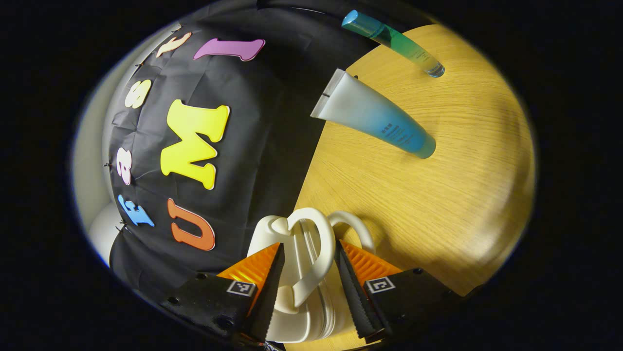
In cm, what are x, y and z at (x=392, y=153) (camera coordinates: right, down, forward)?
(11.8, -4.0, 19.8)

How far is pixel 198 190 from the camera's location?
0.484 metres

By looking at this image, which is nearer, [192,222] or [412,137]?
[412,137]

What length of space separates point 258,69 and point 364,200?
0.558 metres

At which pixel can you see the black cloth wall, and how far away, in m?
(253,146), 0.474 m

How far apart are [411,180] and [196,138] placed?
61.0 centimetres

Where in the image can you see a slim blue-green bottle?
(394, 42)

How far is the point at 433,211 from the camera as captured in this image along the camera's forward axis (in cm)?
11.4

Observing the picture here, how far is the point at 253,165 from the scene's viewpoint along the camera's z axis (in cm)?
49.5

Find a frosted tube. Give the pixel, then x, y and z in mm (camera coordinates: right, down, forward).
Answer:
(375, 120), at (49, -50, 104)

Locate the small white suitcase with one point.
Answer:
(297, 293)

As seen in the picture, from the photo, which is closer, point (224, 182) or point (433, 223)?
point (433, 223)

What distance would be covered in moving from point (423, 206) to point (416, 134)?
84 mm

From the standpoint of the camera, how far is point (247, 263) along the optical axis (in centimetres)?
8.7

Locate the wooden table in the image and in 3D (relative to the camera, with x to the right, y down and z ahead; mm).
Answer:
(438, 195), at (127, 20, 114)

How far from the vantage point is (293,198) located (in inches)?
22.35

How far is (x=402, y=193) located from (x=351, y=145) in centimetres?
18.8

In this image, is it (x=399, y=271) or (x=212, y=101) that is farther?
(x=212, y=101)

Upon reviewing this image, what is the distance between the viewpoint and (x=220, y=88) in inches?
15.02

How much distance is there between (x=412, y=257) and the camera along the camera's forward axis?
11.3cm

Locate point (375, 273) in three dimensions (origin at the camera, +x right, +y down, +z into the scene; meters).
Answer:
(0.041, 0.069, 0.074)

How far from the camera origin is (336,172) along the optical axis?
359 mm
